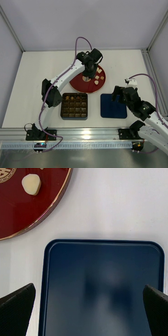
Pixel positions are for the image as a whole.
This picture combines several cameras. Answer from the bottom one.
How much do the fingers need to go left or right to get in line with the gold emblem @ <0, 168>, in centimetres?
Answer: 16.7 to the left
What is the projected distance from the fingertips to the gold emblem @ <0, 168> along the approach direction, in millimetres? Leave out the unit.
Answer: 267
